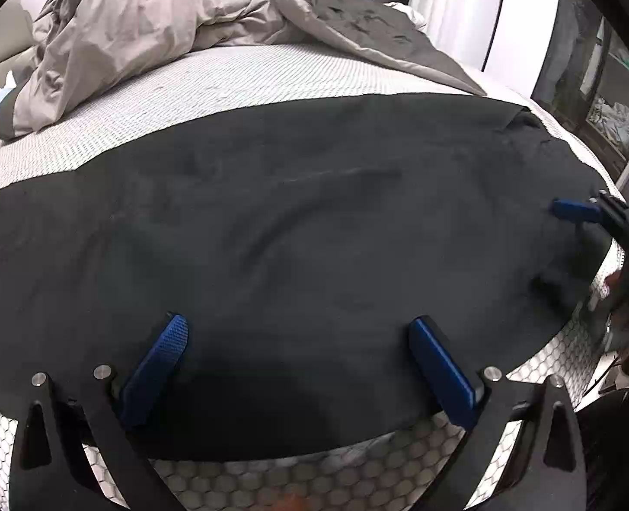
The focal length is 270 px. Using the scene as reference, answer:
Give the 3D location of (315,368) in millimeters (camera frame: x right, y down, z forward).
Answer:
(1, 49, 107)

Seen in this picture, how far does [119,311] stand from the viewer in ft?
0.364

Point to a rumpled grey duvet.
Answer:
[141,32]

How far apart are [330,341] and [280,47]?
716mm

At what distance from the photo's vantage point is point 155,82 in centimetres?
34.5

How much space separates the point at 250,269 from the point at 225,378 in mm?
56

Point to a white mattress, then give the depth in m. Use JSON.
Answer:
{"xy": [202, 84], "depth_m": 0.339}

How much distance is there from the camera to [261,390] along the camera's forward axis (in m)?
0.101

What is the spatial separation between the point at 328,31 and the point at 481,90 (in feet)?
1.291

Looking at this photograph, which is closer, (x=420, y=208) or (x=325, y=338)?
(x=325, y=338)

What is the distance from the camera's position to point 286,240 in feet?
0.466

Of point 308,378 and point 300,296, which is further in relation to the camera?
point 300,296

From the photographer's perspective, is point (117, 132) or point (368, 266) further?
point (117, 132)

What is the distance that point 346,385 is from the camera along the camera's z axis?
0.340 ft

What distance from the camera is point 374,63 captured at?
49.3 cm

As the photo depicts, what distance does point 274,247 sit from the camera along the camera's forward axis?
139mm

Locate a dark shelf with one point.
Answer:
(598, 97)

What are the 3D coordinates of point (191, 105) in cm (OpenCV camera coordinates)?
(-16.6, -20.4, 29.0)

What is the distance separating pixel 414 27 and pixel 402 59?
1.580 feet

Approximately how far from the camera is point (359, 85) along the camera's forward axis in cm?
38.5
